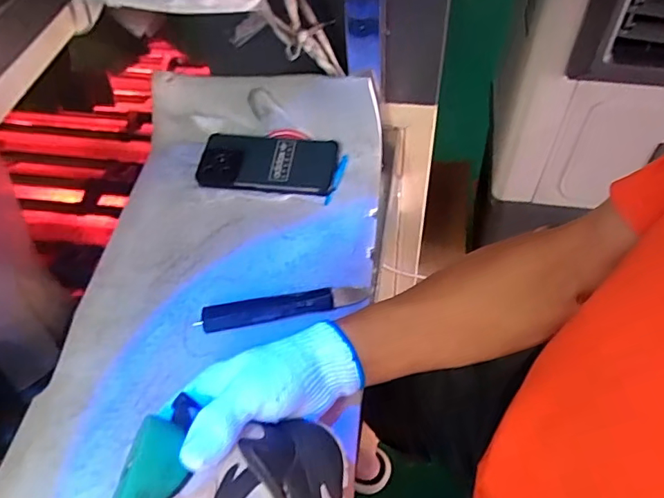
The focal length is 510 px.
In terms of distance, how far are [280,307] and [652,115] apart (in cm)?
59.7

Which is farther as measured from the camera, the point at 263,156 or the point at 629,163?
the point at 629,163

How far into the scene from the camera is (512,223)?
1.13 m

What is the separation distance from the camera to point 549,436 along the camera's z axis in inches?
14.32

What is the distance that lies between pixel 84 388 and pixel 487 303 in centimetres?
37.7

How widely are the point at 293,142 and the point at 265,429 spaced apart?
361mm

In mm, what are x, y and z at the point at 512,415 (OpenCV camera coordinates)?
(159, 147, 434)

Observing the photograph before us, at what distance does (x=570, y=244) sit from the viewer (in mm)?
404

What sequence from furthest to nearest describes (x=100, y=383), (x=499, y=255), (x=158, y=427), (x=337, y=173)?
(x=337, y=173), (x=100, y=383), (x=499, y=255), (x=158, y=427)

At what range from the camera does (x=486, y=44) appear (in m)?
1.00

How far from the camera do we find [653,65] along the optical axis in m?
0.64

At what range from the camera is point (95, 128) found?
763 mm

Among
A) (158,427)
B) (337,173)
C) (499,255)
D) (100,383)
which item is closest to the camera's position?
(158,427)

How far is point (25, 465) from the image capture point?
1.504 feet

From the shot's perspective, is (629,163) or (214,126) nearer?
(214,126)

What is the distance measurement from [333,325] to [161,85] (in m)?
0.42

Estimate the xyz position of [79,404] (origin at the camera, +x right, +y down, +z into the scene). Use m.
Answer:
(-0.229, 0.142, 0.484)

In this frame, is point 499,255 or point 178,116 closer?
point 499,255

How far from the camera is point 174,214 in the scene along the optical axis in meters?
0.60

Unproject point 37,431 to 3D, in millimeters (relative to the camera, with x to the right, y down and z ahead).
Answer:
(-261, 162, 473)

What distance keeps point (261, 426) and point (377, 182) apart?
0.34 meters

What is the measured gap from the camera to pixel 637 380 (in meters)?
0.28

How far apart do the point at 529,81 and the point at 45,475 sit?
0.73 m
